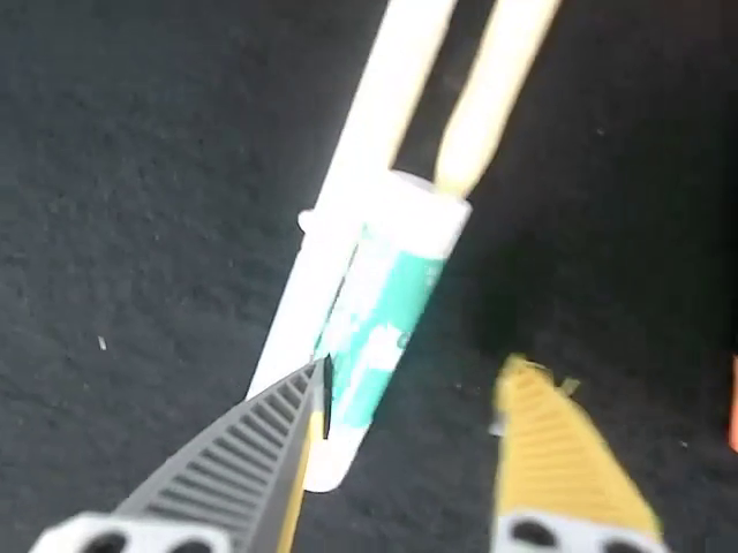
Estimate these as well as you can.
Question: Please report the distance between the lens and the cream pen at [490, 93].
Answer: 11.3 cm

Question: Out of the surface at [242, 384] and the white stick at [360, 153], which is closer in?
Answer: the white stick at [360, 153]

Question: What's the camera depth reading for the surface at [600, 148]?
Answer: 11.4 cm

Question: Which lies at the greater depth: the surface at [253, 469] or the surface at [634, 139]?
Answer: the surface at [634, 139]

